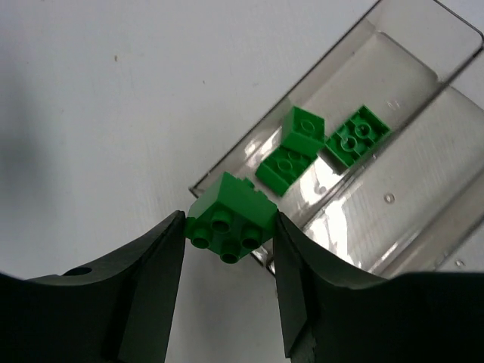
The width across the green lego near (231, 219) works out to 3.7 cm.
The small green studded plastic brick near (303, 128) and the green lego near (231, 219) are 14.7 cm apart.
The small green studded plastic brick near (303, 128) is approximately 3.7 cm in width.
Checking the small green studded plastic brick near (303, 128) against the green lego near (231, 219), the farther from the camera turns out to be the small green studded plastic brick.
